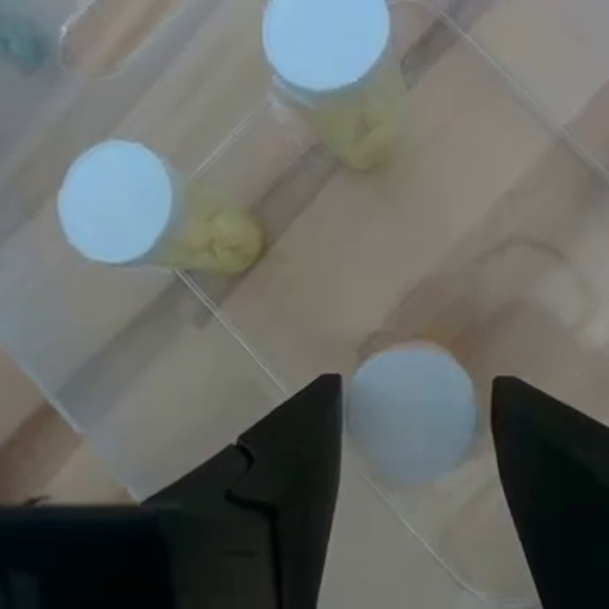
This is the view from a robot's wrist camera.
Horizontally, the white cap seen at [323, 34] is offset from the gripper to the left.
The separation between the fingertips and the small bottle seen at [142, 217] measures 70 millimeters.
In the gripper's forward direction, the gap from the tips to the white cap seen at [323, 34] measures 27 millimeters.
